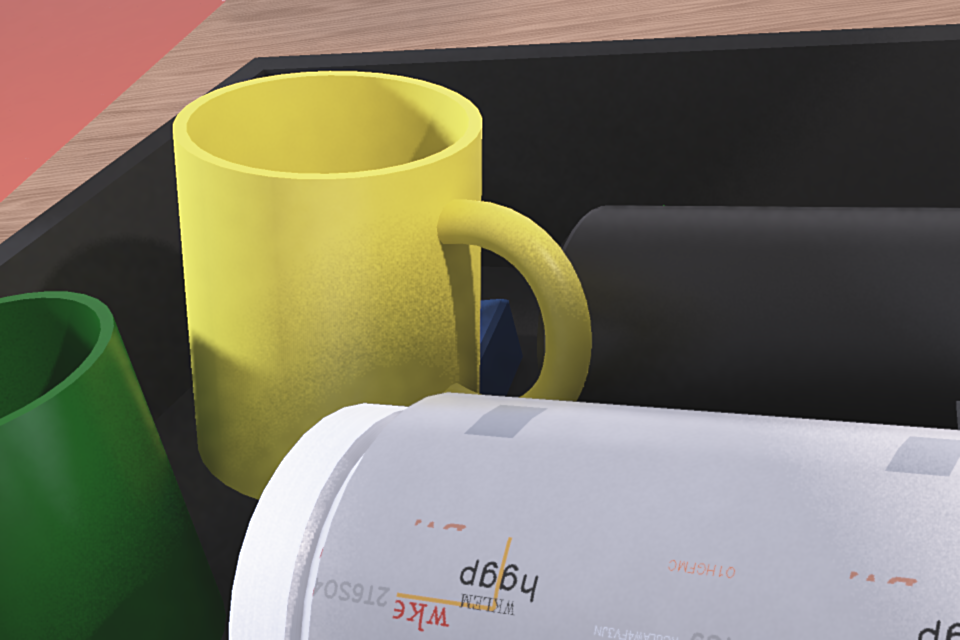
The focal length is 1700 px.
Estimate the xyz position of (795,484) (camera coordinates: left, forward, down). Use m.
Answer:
(-0.046, 0.246, 0.024)

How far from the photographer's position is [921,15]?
66.3 centimetres

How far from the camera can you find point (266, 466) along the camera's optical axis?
39.1 centimetres

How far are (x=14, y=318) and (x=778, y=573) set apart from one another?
0.766 ft

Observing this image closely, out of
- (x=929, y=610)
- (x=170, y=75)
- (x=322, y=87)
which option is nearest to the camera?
(x=929, y=610)

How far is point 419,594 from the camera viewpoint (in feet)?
0.859

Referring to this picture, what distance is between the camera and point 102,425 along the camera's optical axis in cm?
36.8

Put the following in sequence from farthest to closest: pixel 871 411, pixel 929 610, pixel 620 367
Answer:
pixel 620 367 > pixel 871 411 > pixel 929 610

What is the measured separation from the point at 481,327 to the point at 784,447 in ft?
0.726

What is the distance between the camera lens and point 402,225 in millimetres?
366

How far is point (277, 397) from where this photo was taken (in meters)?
0.382

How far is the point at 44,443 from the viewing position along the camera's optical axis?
0.357 metres

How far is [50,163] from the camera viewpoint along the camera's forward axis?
75.4cm

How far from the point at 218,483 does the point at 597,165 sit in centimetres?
14.8

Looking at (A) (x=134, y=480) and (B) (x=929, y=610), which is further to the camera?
(A) (x=134, y=480)

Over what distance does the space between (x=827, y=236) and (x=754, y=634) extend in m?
0.159

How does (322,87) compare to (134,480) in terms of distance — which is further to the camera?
(322,87)

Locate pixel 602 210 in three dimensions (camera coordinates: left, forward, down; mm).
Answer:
(-30, 415, -27)

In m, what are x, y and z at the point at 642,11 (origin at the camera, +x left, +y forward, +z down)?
(-0.071, 0.745, -0.135)

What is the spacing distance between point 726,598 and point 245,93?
21.5cm

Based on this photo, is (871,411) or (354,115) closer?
(871,411)

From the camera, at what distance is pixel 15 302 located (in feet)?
1.332
